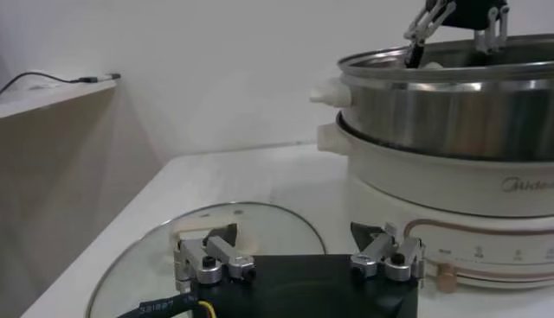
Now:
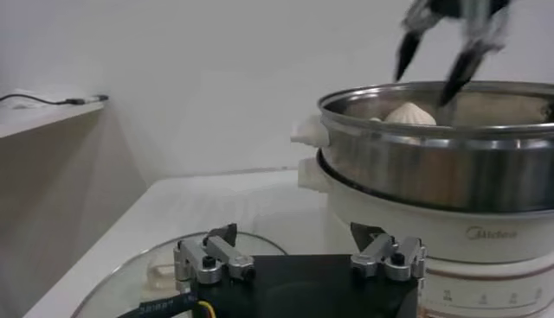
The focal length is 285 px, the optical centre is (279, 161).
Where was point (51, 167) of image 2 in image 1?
[69, 148]
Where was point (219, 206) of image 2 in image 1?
[235, 180]
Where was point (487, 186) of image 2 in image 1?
[527, 131]
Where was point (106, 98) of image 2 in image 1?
[119, 76]
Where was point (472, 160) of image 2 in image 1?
[507, 103]
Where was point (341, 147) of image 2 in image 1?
[364, 104]
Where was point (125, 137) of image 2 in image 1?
[138, 116]
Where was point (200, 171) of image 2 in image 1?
[214, 148]
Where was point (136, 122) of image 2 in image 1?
[149, 99]
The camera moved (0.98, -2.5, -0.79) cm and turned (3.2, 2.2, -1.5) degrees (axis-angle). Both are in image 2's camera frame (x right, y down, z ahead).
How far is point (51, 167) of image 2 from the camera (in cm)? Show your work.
In image 1: (69, 148)
Lens distortion: small
Without the rotation = (69, 148) rotated by (-3.2, -2.2, 1.5) degrees = (52, 158)
Disparity in y = 158 - 167 = -9 px, too small to triangulate
Estimated depth: about 72.7 cm
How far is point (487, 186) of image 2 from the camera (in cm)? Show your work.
In image 1: (527, 131)
Lens distortion: small
Without the rotation = (527, 131) rotated by (-3.2, -2.2, 1.5) degrees = (508, 154)
Disparity in y = 154 - 186 = -32 px
Pixels from centre = 154 - 161 = -7 px
Depth = (focal length * move down - pixels from centre * move ahead) / disparity = (285 * (-2.5) - (-7) * (-0.79)) / (-32) = (-712.5 - 5.53) / (-32) = -718.03 / (-32) = 22.4 cm
